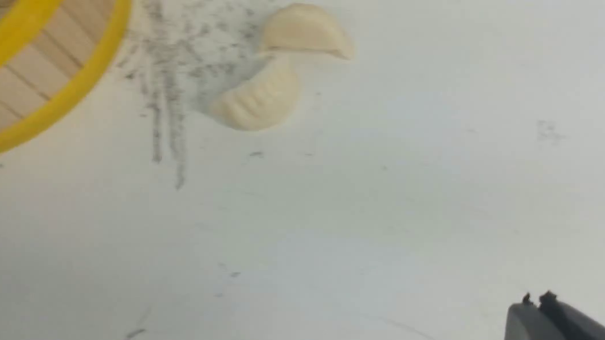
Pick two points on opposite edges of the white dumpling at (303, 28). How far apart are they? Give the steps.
True size ≈ 4.7 cm
Opposite edges: (265, 25), (345, 33)
Size in the image = √((345 - 265)² + (33 - 25)²) = 80 px
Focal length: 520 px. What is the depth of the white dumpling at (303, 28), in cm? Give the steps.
Distance = focal length × true size / size in the image = 520 × 4.7 / 80 = 30.6 cm
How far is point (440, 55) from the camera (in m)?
0.31
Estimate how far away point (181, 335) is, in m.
0.27
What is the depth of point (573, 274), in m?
0.25
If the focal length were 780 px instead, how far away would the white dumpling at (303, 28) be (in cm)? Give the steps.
Distance = focal length × true size / size in the image = 780 × 4.7 / 80 = 45.8 cm
